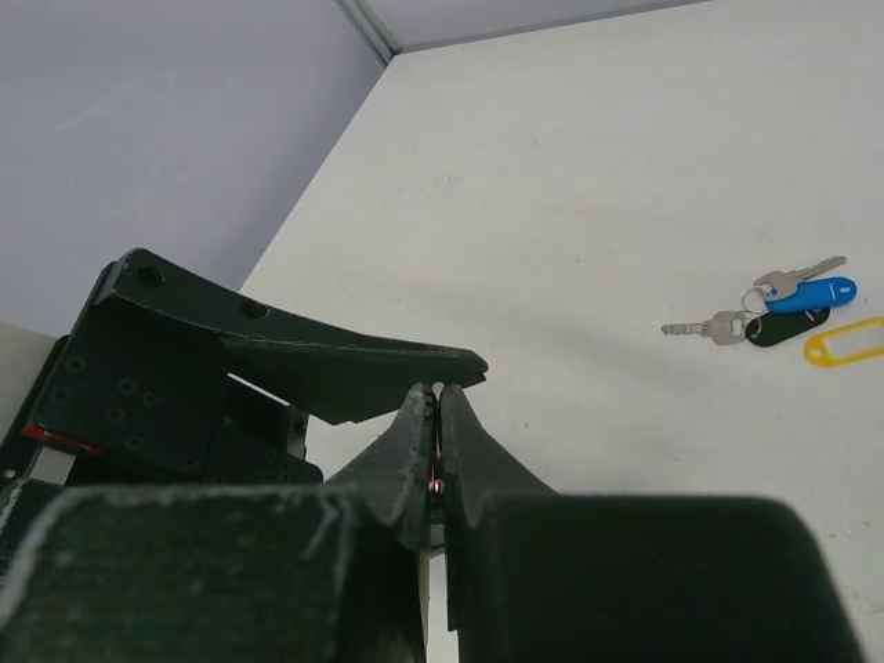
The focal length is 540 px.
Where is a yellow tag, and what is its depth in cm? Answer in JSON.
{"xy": [858, 341], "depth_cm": 31.0}
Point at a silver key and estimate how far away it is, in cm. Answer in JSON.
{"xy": [775, 286], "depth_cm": 34.7}
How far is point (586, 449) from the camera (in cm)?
36.7
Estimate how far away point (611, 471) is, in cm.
35.0
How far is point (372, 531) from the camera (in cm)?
3.9
